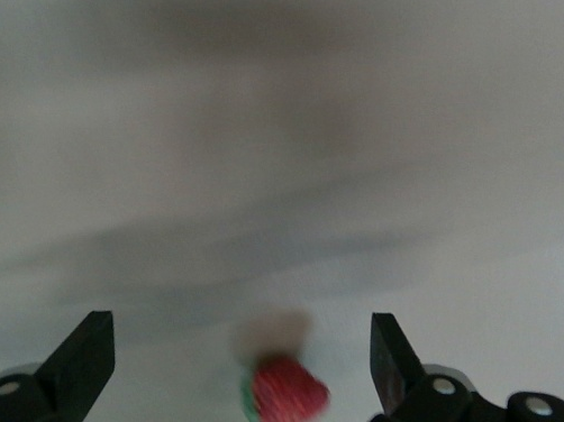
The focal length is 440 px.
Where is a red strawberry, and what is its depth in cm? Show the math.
Location: (288, 394)
Edge pixels: (252, 389), (327, 389)
Apparent size = 327 - 252 = 75 px
True size ≈ 3.4 cm
Distance = focal length · true size / apparent size = 440 · 3.4 / 75 = 19.9 cm
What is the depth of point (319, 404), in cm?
19.0
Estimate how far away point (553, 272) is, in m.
0.195
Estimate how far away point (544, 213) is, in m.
0.180
